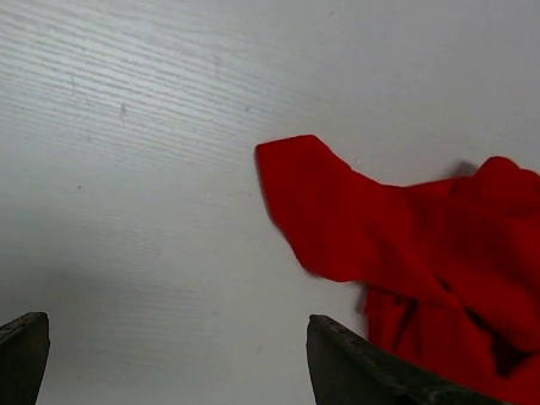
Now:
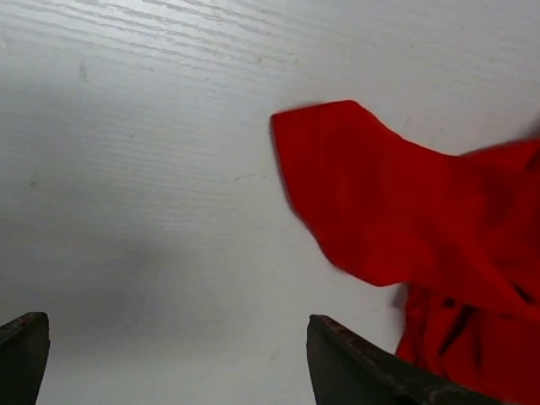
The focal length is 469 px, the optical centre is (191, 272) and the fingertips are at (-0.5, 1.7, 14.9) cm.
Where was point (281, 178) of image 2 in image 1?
[263, 194]
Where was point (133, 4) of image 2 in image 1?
[161, 65]
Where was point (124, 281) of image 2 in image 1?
[127, 283]
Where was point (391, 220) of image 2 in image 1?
[346, 226]
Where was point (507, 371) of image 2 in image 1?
[442, 351]
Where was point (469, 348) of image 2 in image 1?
[412, 336]
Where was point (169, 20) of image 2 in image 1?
[185, 78]
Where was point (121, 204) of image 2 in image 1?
[136, 212]
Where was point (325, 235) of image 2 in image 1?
[297, 241]
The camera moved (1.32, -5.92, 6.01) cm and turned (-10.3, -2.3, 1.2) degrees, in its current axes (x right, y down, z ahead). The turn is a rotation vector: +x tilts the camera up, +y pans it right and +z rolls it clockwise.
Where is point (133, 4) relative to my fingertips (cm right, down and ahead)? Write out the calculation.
Match in image 1: (161, 65)
Lens distortion: small
With the camera's turn undone = (161, 65) rotated by (10.3, 2.3, -1.2) degrees = (172, -45)
Shift in y = -45 − 4 = -49 px
Pixels from centre = -45 − 272 = -317 px
Depth = (focal length × move down − pixels from centre × move ahead) / shift = (469 × (-5.92) − (-317) × 6.01) / (-49) = (-2776.48 − (-1905.17)) / (-49) = -871.31 / (-49) = 17.8 cm
Right of the camera = (x − centre x) × depth / focal length = (133 − 191) × 17.8 / 469 = -2.2 cm
Down from the camera = (y − centre y) × depth / focal length = (4 − 272) × 17.8 / 469 = -10.2 cm
Offset = (right, down, depth) − fingertips = (-2.2, -10.2, 17.8) − (-0.5, 1.7, 14.9) = (-1.7, -11.9, 2.9) cm
Would the fingertips close on that exact spot? no
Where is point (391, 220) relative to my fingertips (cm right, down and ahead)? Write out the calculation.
Match in image 1: (346, 226)
Lens distortion: small
With the camera's turn undone = (346, 226) rotated by (10.3, 2.3, -1.2) degrees = (371, 133)
Shift in y = 133 − 220 = -87 px
Pixels from centre = 133 − 272 = -139 px
Depth = (focal length × move down − pixels from centre × move ahead) / shift = (469 × (-5.92) − (-139) × 6.01) / (-87) = (-2776.48 − (-835.39)) / (-87) = -1941.09 / (-87) = 22.3 cm
Right of the camera = (x − centre x) × depth / focal length = (391 − 191) × 22.3 / 469 = 9.5 cm
Down from the camera = (y − centre y) × depth / focal length = (220 − 272) × 22.3 / 469 = -2.5 cm
Offset = (right, down, depth) − fingertips = (9.5, -2.5, 22.3) − (-0.5, 1.7, 14.9) = (10.0, -4.2, 7.4) cm
Would the fingertips close on that exact spot? no
